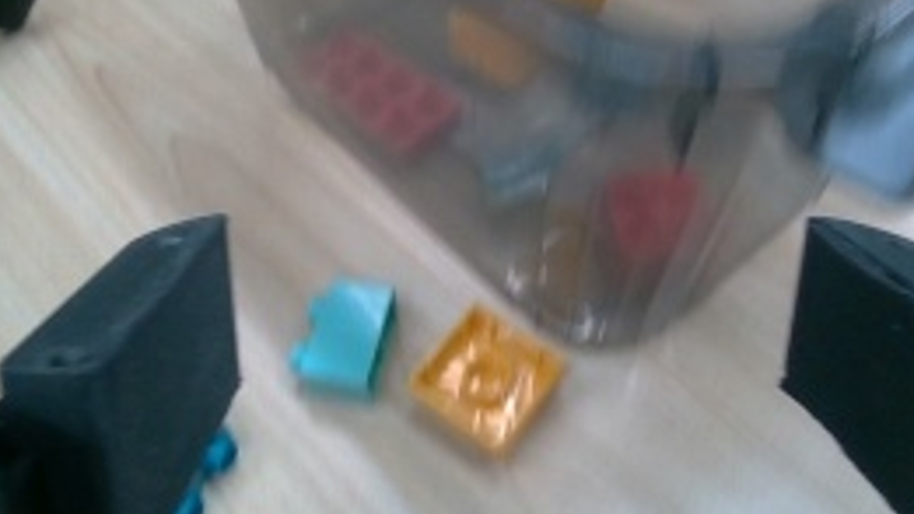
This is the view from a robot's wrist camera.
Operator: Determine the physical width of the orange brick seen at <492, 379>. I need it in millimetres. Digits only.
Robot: 32
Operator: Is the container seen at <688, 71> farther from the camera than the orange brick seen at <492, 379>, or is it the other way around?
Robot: orange brick
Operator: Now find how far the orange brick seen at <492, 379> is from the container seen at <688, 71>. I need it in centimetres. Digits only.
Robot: 12.2
